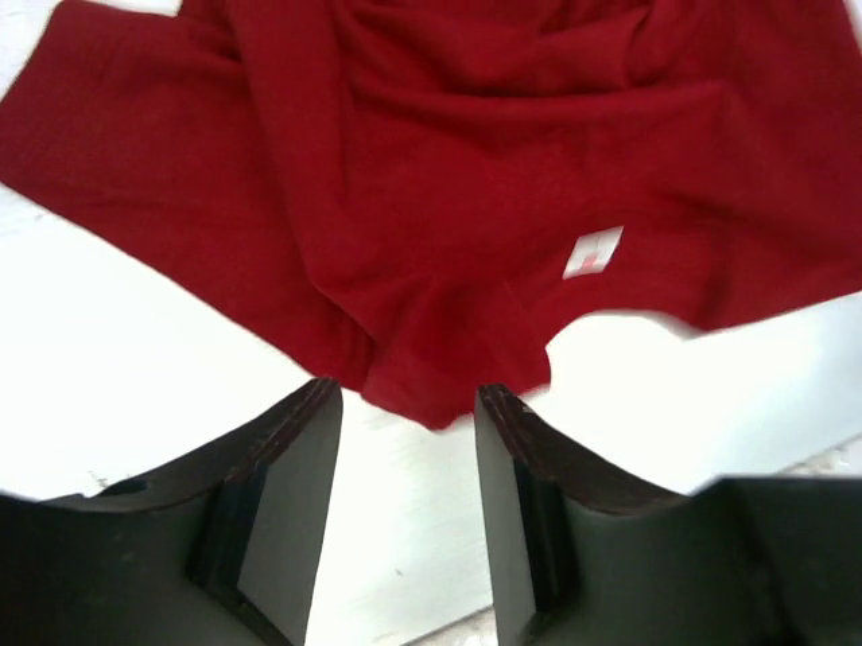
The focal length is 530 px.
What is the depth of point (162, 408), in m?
0.251
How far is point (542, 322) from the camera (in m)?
0.286
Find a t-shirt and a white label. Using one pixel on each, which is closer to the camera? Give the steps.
T-shirt: at (402, 187), depth ≈ 25.9 cm
White label: at (594, 249), depth ≈ 29.2 cm
Depths: 25.9 < 29.2
Closer: t-shirt
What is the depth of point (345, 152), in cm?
23.4
